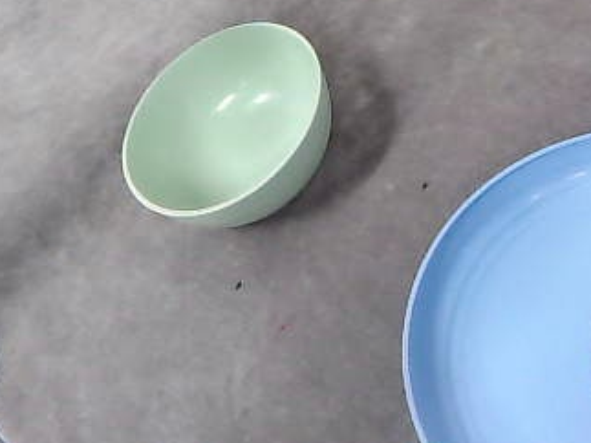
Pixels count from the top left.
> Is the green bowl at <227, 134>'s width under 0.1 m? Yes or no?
no
